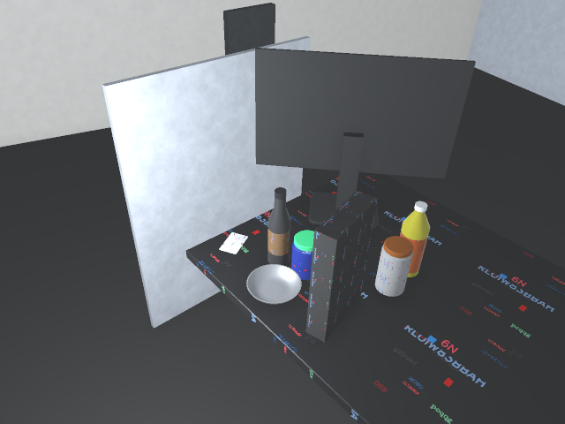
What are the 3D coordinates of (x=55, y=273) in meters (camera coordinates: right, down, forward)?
(-1.038, 0.280, 2.165)

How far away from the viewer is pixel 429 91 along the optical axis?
1260 millimetres

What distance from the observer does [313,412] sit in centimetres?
164.8

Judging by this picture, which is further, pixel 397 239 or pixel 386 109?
pixel 386 109

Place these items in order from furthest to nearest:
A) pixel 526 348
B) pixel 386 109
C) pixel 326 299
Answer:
pixel 386 109, pixel 526 348, pixel 326 299

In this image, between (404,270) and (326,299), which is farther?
(404,270)

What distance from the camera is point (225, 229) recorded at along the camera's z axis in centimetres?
193.4

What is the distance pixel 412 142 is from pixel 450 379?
647mm

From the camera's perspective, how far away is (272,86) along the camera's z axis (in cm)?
129.8

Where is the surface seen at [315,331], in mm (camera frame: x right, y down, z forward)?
(77, 277, 1099)

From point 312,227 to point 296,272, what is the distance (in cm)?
24.1

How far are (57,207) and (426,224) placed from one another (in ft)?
6.893

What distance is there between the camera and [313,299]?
1.046m

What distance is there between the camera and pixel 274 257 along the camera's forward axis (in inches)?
50.60

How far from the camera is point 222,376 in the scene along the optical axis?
1.752 metres

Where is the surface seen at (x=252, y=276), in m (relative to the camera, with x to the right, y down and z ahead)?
(-0.077, 0.169, 1.236)

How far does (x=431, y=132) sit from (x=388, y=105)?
14.6 centimetres

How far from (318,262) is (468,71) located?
66.2 cm

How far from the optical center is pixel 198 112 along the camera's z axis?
1574mm

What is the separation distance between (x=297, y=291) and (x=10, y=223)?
192.2cm

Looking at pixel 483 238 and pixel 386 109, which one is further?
pixel 483 238

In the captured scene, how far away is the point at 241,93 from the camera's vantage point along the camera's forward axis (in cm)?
165.8

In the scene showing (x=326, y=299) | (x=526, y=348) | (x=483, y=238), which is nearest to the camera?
(x=326, y=299)
